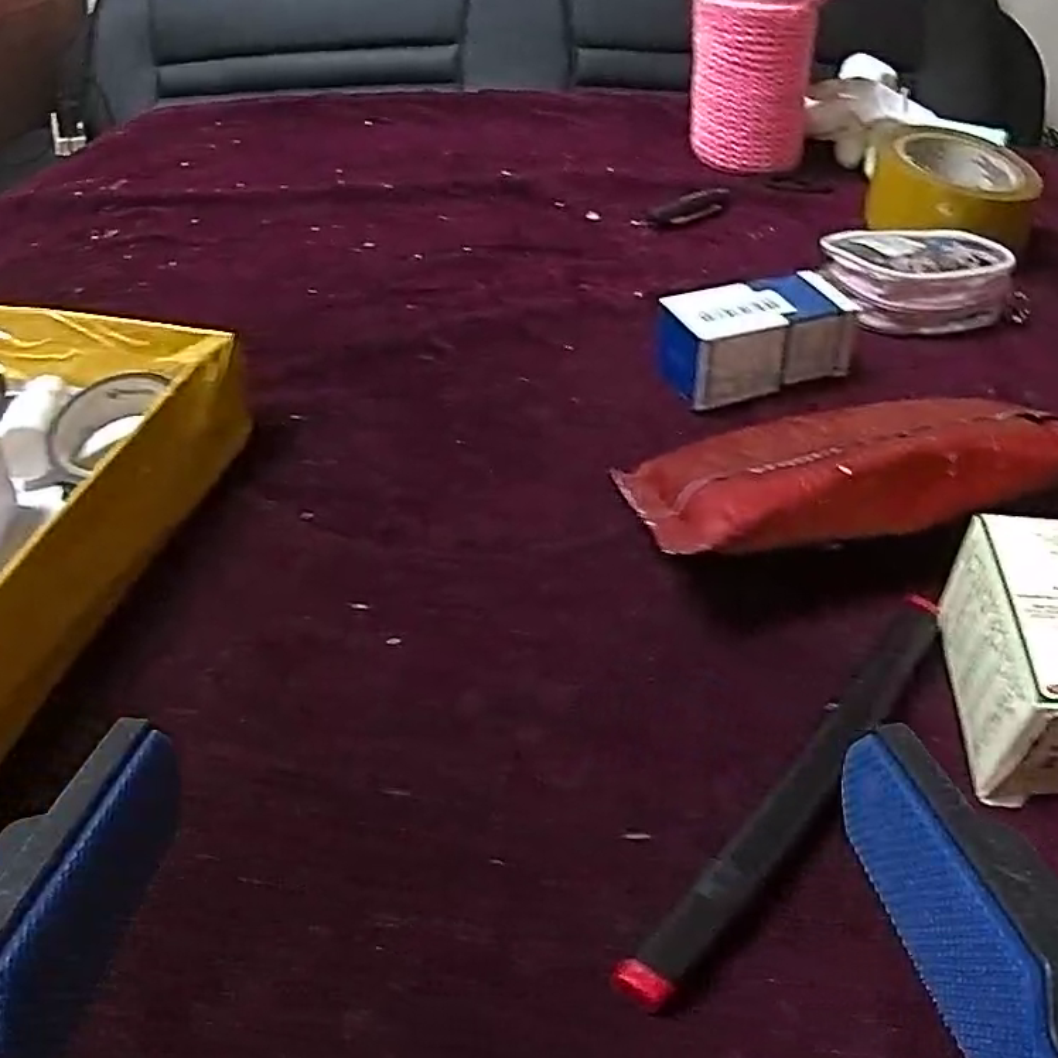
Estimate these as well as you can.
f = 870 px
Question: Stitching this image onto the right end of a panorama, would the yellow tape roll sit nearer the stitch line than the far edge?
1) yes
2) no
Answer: 2) no

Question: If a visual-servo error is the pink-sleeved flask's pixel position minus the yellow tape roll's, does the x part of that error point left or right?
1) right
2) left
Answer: 2) left

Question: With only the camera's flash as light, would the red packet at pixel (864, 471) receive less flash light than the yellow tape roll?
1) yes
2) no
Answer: 2) no

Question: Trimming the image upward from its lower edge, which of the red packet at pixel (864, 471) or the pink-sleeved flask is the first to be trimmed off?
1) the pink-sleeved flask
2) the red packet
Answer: 2) the red packet

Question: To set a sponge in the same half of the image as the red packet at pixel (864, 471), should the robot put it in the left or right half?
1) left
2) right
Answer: 2) right

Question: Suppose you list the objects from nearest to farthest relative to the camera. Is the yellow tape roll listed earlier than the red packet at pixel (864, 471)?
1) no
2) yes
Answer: 1) no

